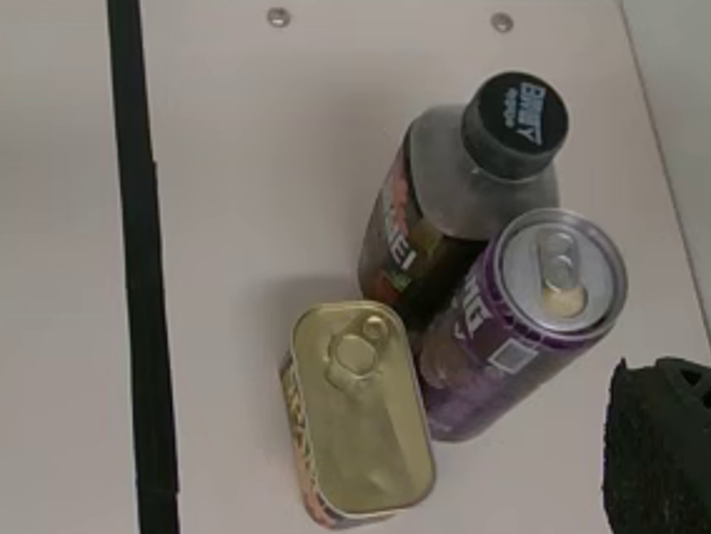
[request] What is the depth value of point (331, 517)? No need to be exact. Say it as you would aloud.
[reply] Seventeen inches
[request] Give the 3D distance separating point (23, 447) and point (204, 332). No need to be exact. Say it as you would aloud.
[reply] Four inches
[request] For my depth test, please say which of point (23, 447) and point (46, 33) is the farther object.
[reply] Point (46, 33)
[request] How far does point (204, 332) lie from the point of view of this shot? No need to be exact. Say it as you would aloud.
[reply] Twenty inches
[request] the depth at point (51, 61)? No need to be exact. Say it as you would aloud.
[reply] Twenty-one inches
